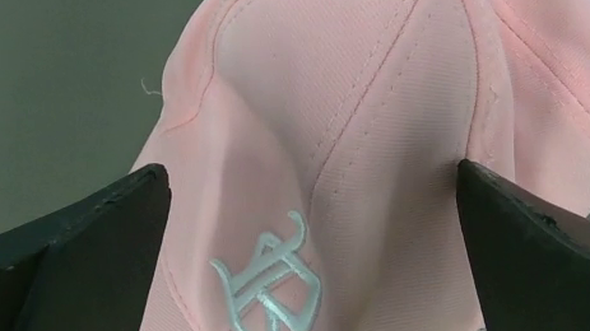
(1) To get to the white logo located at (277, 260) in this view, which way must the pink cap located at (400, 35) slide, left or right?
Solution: Left
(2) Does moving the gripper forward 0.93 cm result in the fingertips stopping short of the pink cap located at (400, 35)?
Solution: Yes
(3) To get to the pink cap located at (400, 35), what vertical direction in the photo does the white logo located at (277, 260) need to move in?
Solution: Up
